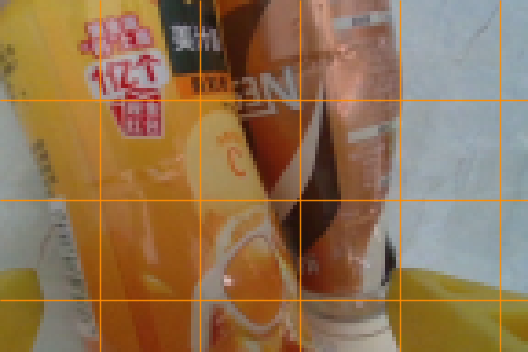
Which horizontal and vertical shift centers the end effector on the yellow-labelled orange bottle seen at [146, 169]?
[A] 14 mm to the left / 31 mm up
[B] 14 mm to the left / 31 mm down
[A]
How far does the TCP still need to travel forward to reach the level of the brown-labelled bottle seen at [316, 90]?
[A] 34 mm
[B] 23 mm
[A]
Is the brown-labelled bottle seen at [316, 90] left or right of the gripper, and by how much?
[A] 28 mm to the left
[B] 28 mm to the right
[B]
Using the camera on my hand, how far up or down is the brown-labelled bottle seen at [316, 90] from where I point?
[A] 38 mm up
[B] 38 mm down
[A]
